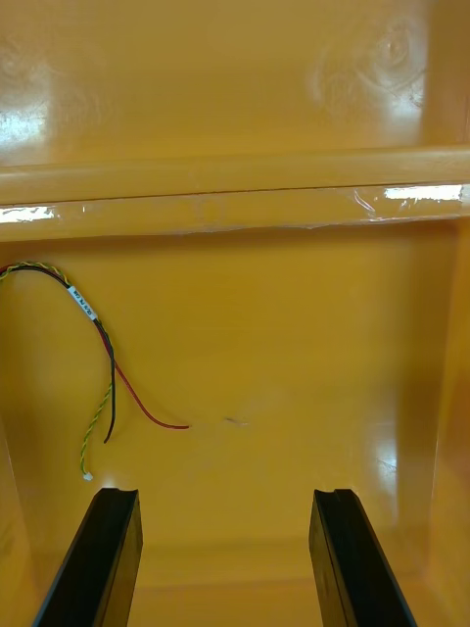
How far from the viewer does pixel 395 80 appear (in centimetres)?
21.5

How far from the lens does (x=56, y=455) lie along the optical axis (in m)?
0.264

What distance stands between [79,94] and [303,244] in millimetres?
152

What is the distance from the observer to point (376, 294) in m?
0.244

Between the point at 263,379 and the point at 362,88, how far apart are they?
18.2cm

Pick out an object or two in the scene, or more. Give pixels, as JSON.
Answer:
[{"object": "red-yellow cable", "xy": [112, 359]}]

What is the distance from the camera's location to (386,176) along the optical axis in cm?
16.5

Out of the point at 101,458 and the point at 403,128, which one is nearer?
the point at 403,128

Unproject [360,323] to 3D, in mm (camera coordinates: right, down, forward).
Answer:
(86, 7, 249)

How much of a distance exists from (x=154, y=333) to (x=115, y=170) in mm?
111

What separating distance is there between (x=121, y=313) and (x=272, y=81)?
0.160 metres

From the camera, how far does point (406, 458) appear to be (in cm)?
27.4

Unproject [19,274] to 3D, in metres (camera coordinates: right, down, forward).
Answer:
(-0.126, -0.023, 0.233)

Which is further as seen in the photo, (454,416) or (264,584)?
(264,584)

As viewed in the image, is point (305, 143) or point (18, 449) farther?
point (18, 449)

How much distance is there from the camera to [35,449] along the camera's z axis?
0.861ft

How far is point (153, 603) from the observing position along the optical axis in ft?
0.954

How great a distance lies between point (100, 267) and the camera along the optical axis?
0.768ft
